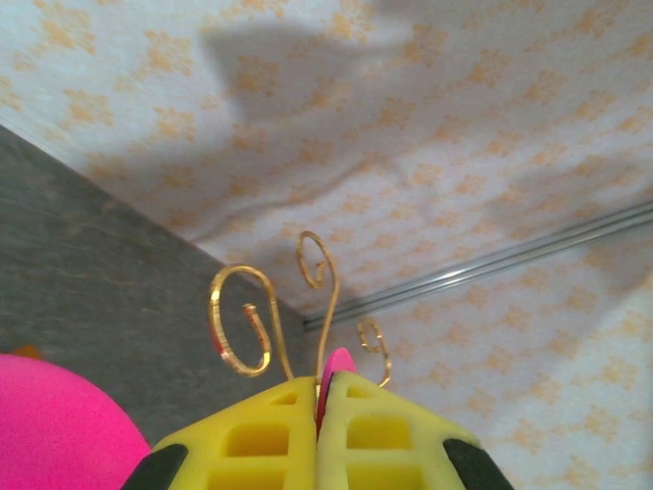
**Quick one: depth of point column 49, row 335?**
0.43 m.

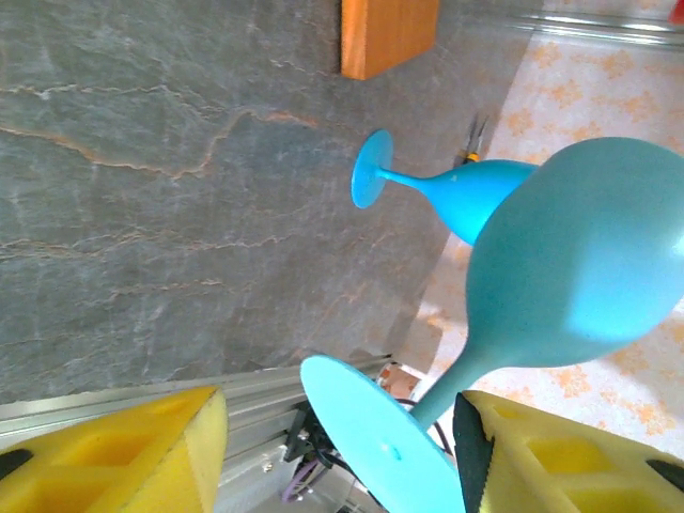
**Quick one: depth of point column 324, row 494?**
0.67 m.

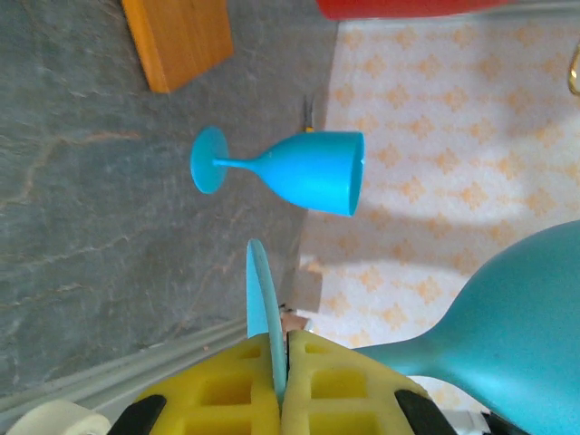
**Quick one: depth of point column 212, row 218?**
0.43 m.

